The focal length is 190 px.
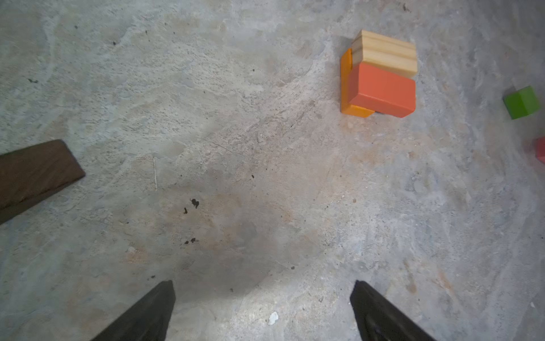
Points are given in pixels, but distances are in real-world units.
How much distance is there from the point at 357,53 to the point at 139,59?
0.187 meters

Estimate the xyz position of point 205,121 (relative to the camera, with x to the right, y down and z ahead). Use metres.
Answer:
(-0.048, -0.046, 0.157)

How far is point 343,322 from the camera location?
6.35 inches

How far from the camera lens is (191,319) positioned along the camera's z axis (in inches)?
5.35

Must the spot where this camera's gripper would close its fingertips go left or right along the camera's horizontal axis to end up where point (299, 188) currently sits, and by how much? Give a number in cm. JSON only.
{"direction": "right", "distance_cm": 3.2}

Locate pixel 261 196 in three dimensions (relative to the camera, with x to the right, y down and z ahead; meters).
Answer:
(-0.002, 0.012, 0.160)

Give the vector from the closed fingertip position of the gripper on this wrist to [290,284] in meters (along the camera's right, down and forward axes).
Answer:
(0.023, 0.027, 0.061)

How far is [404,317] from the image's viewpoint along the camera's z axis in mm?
70

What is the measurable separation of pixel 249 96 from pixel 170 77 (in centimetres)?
6.5

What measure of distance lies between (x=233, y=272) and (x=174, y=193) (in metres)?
0.072

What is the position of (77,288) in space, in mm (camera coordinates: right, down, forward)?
(-121, 64, 123)

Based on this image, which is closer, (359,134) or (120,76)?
(120,76)

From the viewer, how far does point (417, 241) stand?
0.624 feet

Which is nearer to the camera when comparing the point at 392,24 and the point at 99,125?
the point at 99,125

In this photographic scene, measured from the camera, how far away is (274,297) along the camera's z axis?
15.1cm

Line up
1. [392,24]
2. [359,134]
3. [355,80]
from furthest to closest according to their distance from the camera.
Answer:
[392,24], [359,134], [355,80]

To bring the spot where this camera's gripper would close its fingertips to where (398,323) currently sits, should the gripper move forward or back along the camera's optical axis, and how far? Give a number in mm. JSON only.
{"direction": "back", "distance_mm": 28}

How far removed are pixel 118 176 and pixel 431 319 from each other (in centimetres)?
29.6

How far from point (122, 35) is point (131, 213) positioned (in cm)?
13.2

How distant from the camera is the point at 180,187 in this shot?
146mm

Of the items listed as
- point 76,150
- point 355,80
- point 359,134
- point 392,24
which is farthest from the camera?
point 392,24

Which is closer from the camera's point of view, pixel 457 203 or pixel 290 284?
pixel 290 284

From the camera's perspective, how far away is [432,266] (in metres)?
0.190

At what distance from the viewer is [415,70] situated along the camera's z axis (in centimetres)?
17.9

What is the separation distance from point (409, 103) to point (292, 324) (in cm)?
20.4

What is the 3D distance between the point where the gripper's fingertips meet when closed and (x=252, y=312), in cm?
6.7

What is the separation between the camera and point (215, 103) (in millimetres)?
161
